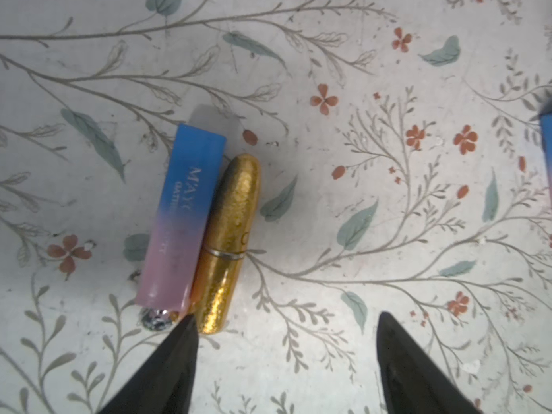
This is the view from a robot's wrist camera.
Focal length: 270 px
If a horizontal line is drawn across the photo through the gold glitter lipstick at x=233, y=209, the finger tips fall below it.
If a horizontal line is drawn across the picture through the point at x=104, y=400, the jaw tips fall above it.
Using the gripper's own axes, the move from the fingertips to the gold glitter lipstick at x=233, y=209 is 0.02 m left, 0.03 m up and 0.03 m forward.
